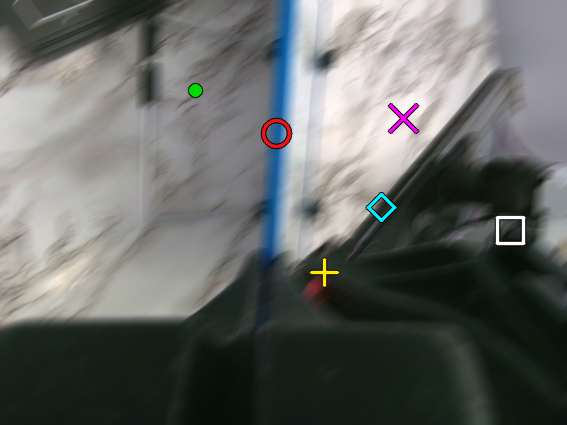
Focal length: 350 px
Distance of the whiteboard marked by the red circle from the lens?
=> About 0.133 meters.
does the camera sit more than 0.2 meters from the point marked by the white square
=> No.
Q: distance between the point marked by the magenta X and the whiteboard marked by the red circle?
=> It comes to 0.385 meters.
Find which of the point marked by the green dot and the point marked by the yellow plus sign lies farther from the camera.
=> Looks like the point marked by the green dot.
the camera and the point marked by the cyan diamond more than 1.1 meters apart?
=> No.
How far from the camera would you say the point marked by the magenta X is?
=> Around 0.467 meters.
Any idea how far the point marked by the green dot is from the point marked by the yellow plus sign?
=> roughly 0.189 meters
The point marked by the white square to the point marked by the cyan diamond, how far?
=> Somewhere around 0.312 meters.
